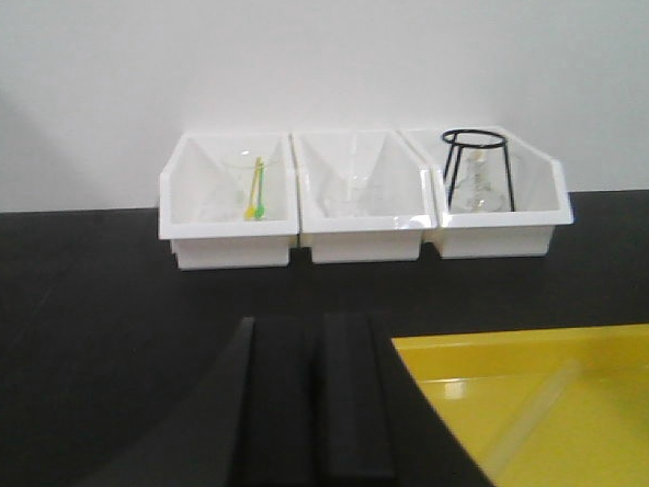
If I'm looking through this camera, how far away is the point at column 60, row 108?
72.4 cm.
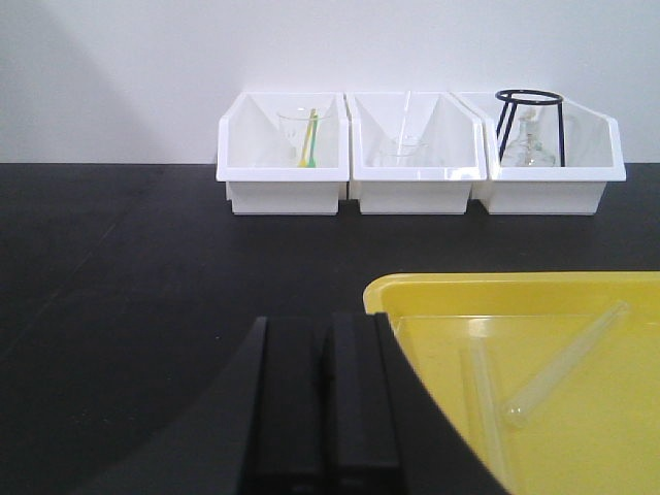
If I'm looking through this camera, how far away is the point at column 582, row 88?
76.5 cm.
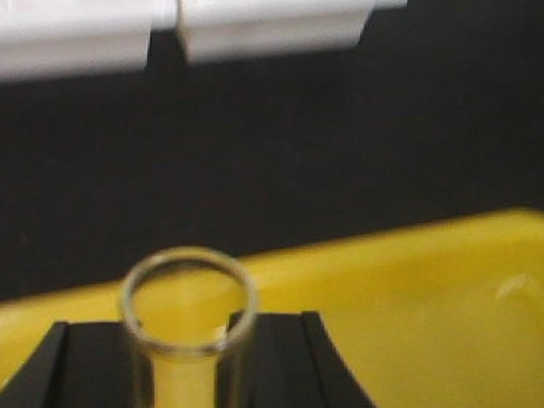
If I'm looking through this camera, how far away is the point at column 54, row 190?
40.3 cm.
